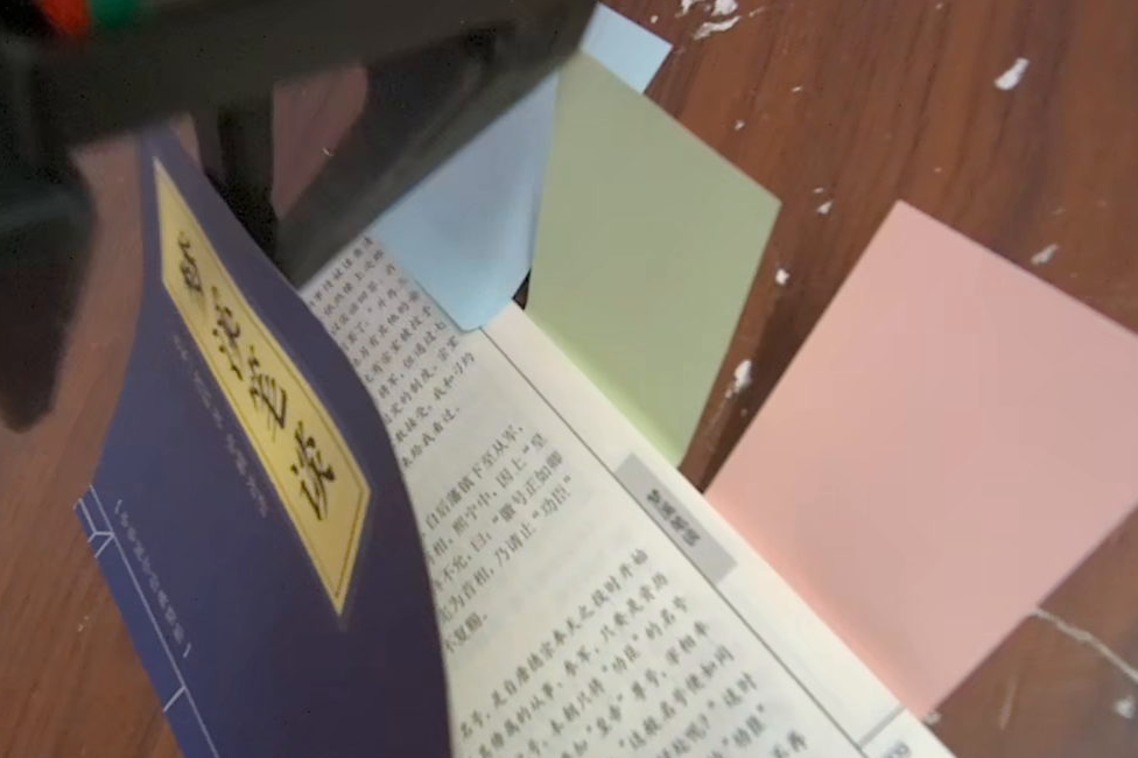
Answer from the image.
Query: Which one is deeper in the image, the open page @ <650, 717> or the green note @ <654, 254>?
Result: the green note
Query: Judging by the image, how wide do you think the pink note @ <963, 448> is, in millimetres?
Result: 72 millimeters
